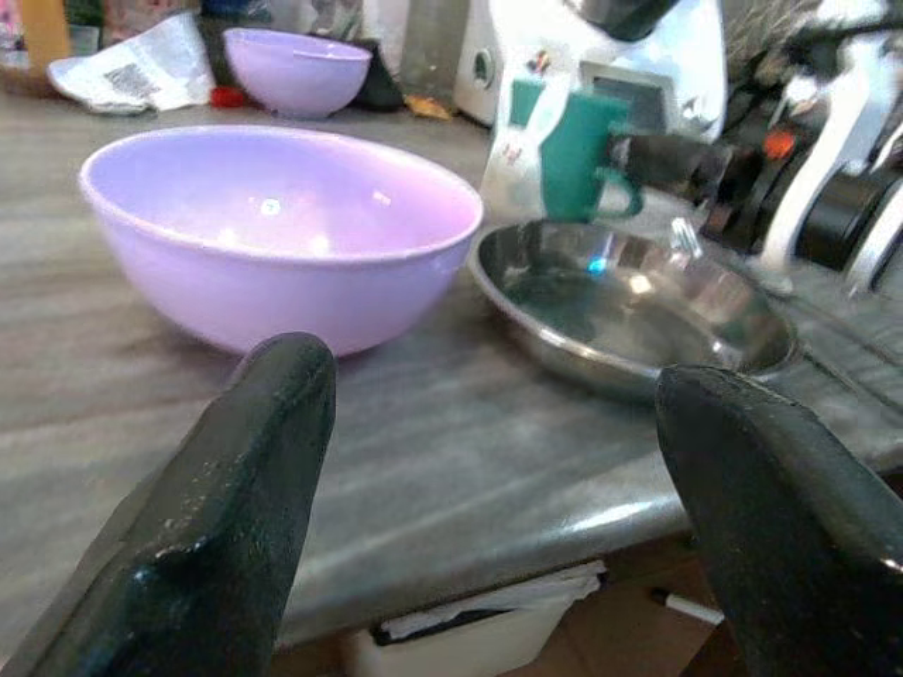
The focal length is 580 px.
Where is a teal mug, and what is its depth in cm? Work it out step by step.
Pixel: (574, 175)
Edges: (581, 92), (594, 216)
Apparent size = sqrt((594 - 581)**2 + (216 - 92)**2) = 125 px
Physical size ~ 7.2 cm
Depth = focal length * physical size / apparent size = 580 * 7.2 / 125 = 33.4 cm
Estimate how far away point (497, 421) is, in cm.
22.1
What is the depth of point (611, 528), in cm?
19.2
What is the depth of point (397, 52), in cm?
68.8
